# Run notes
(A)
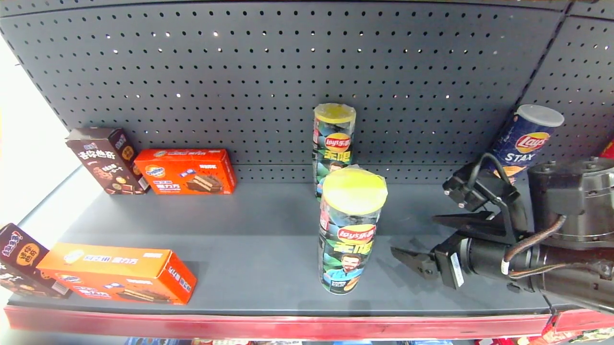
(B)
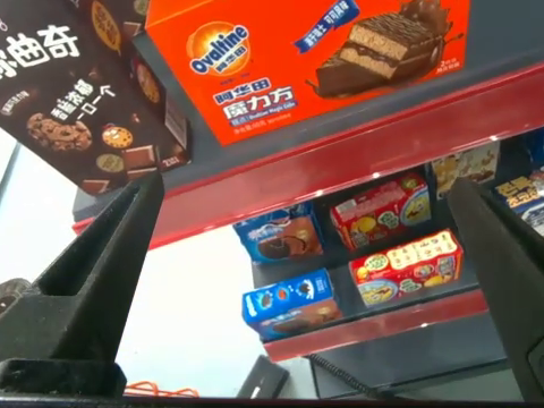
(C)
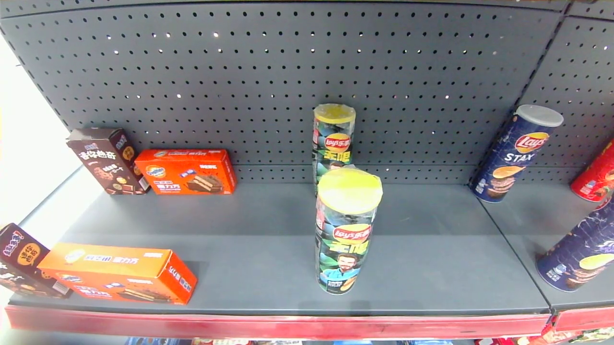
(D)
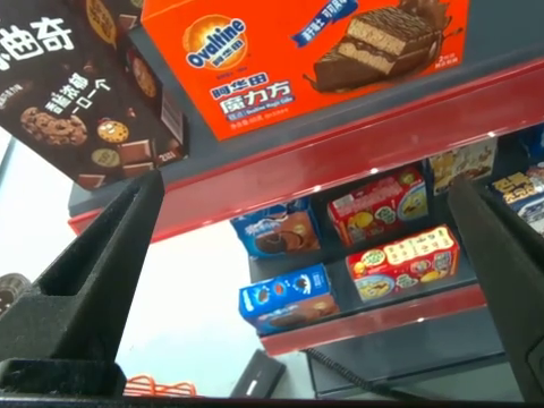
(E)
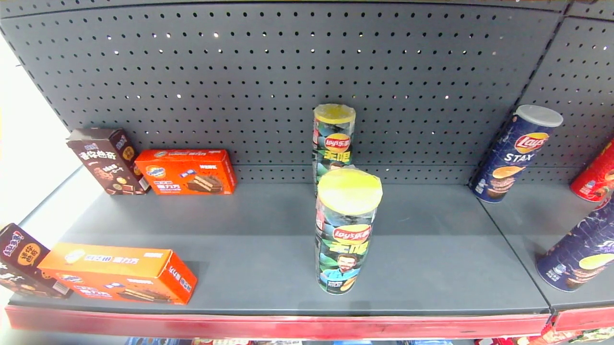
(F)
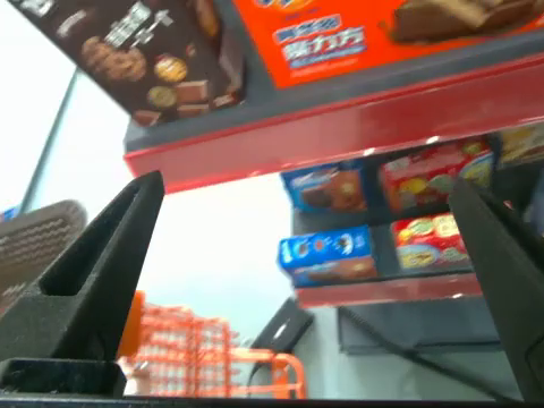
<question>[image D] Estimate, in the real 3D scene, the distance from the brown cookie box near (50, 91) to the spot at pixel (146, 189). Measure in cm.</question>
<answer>That's roughly 12.2cm.</answer>
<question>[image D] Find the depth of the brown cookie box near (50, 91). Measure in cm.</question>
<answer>19.2cm or so.</answer>
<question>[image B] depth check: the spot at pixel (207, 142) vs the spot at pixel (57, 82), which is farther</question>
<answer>My answer is the spot at pixel (207, 142).</answer>
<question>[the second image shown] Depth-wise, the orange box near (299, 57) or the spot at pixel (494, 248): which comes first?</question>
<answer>The spot at pixel (494, 248) sits closer.</answer>
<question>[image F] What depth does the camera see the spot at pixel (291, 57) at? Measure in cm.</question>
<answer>Estimated at 21.0cm.</answer>
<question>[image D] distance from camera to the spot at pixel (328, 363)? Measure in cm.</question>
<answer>I'd estimate 75.1cm.</answer>
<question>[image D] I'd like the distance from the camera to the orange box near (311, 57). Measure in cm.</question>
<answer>Somewhere near 20.4cm.</answer>
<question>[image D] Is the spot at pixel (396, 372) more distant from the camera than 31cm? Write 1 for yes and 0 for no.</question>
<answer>1</answer>
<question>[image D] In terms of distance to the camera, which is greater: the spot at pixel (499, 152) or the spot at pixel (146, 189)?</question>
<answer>The spot at pixel (499, 152).</answer>
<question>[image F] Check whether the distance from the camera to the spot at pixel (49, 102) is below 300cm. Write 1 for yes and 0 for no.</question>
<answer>1</answer>
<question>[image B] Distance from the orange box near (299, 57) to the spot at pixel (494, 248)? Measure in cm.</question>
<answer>Somewhere around 14.6cm.</answer>
